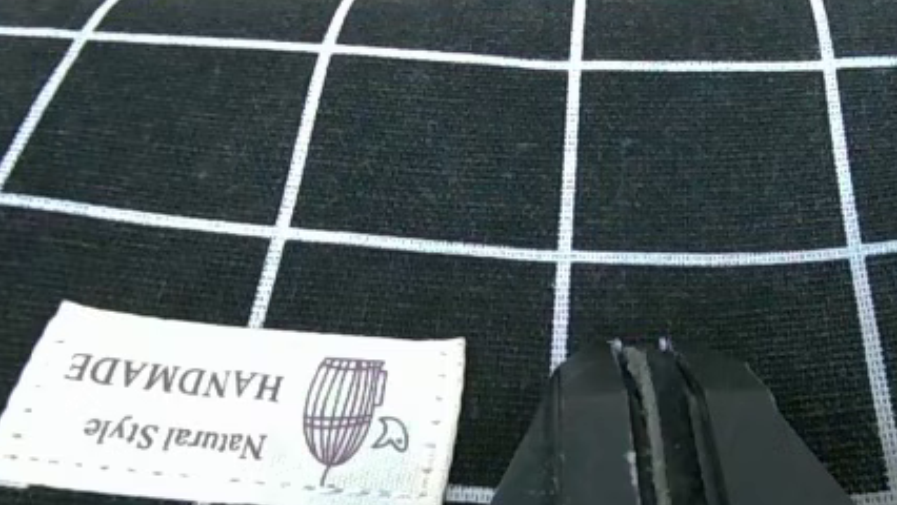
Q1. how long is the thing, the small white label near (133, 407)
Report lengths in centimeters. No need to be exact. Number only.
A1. 5

